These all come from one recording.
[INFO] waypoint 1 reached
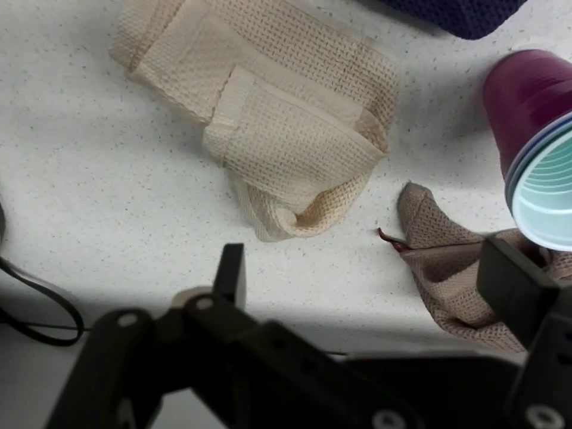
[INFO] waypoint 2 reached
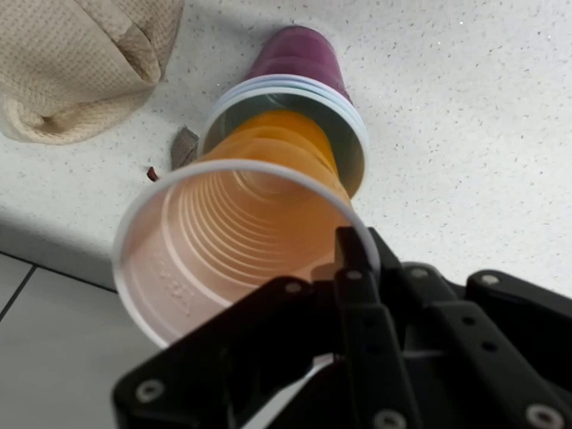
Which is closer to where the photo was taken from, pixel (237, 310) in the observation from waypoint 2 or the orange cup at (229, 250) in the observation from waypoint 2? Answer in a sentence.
It looks like pixel (237, 310) in the observation from waypoint 2 is nearer.

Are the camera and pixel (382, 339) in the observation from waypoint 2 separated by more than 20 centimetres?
no

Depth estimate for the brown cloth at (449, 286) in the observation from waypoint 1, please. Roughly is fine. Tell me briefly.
40 centimetres from the camera.

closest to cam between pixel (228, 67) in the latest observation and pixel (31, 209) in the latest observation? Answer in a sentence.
Pixel (228, 67) in the latest observation is closer.

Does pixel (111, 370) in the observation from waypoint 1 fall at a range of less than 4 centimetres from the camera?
no

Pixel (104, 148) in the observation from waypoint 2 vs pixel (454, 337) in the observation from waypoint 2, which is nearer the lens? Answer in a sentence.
Pixel (454, 337) in the observation from waypoint 2 is closer to the camera.

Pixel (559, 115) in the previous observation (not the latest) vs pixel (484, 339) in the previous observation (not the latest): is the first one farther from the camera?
no

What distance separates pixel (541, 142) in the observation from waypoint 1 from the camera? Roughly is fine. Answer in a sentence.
That's 24 centimetres.

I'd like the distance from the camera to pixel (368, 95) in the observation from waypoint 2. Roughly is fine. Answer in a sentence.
The camera is 34 centimetres from pixel (368, 95) in the observation from waypoint 2.

